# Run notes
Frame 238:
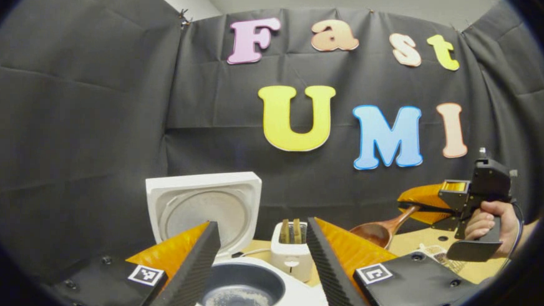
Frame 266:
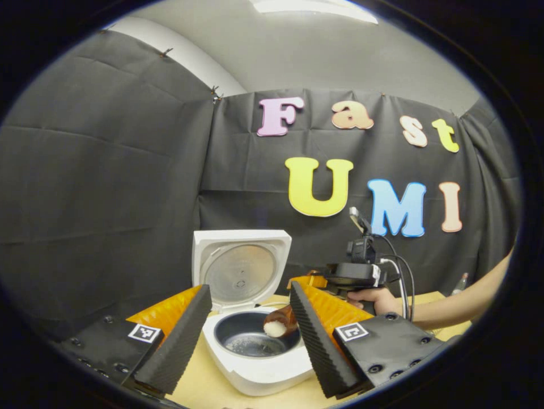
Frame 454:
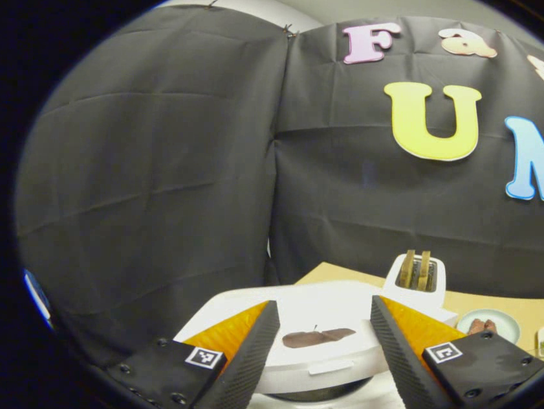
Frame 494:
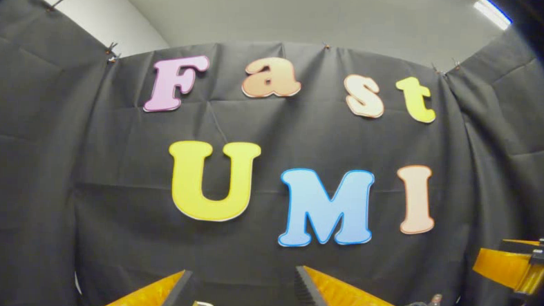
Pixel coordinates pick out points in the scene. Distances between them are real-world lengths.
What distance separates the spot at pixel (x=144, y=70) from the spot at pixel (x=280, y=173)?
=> 0.915 metres
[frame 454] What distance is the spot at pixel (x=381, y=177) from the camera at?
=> 0.647 metres
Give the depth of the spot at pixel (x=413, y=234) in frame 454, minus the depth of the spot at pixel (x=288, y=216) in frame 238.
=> -0.340 metres
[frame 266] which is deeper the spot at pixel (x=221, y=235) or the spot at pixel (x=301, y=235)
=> The spot at pixel (x=301, y=235)
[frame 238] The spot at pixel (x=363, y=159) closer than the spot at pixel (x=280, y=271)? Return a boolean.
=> False
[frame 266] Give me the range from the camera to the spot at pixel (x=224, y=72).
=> 1.863 metres
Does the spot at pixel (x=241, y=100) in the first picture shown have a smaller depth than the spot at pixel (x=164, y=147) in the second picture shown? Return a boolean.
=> False
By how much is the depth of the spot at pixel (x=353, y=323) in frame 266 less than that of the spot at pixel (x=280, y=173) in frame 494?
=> 0.735 metres
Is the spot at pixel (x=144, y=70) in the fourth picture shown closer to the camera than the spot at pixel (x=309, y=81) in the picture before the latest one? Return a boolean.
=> False
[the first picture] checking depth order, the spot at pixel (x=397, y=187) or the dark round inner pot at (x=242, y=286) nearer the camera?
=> The dark round inner pot at (x=242, y=286)
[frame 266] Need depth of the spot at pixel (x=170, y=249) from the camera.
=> 0.828 metres
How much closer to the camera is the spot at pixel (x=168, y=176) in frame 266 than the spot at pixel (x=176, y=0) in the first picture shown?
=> 0.463 metres
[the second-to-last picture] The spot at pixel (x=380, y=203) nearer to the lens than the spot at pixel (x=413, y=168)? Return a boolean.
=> False
